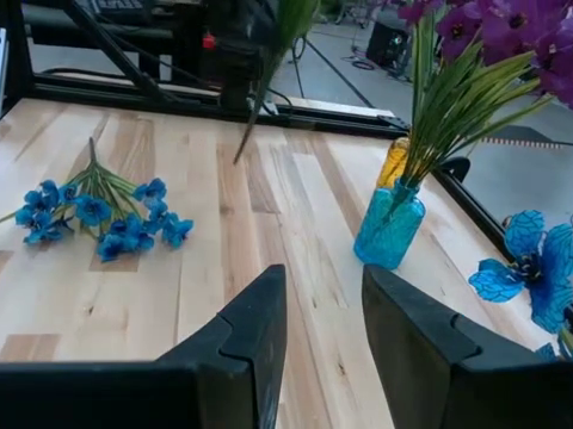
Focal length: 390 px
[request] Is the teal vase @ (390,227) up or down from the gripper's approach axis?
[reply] Down.
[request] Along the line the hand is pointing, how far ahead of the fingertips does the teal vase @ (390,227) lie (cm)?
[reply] Roughly 32.5 cm.
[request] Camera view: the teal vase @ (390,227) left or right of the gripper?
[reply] Right.
